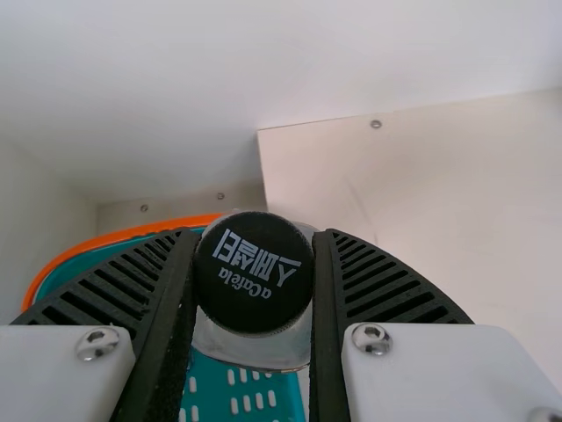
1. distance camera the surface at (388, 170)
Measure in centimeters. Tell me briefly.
Somewhere near 45.8 cm.
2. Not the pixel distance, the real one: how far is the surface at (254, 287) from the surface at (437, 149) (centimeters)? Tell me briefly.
Looks like 43.7 cm.
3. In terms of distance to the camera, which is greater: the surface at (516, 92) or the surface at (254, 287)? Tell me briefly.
Probably the surface at (516, 92).
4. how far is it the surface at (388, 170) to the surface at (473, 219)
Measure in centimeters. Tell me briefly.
Close to 12.1 cm.
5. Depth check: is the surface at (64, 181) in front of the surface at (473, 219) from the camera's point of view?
no
